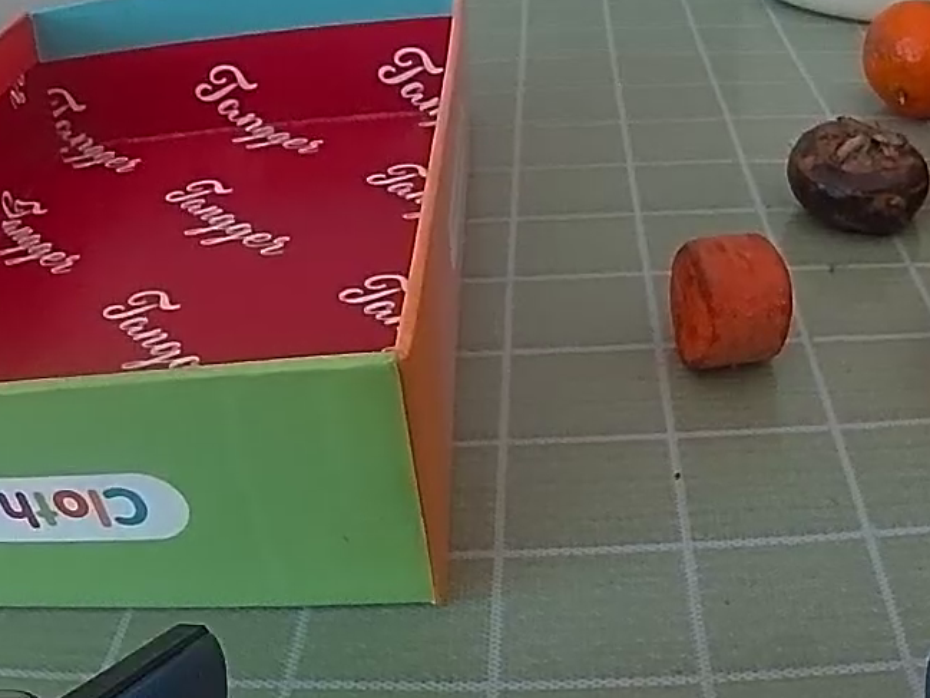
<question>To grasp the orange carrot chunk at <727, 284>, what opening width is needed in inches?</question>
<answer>1.1</answer>
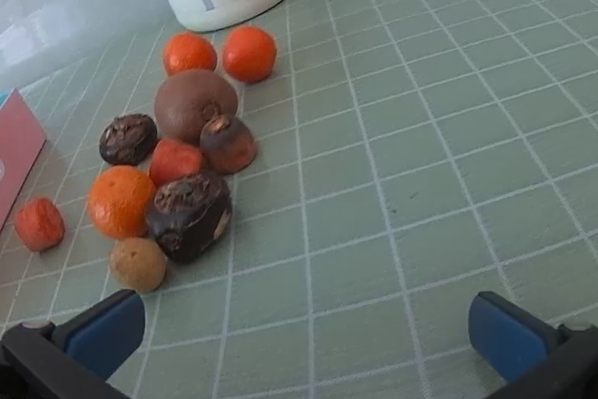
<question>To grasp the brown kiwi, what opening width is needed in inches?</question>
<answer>2.0</answer>
